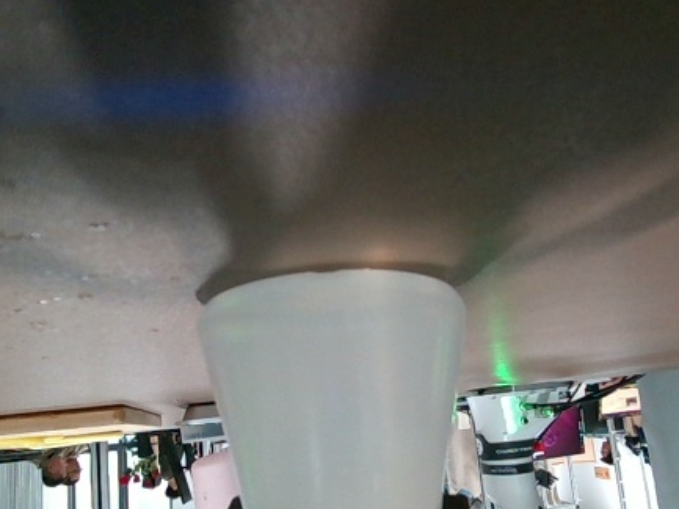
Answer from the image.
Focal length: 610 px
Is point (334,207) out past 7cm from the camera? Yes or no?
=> yes
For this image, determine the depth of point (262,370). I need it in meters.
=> 0.132m
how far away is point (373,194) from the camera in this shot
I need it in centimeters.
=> 9.3cm
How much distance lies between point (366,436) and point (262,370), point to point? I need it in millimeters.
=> 27mm
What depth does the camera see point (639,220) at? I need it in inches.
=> 4.5in
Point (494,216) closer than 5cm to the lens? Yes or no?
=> no
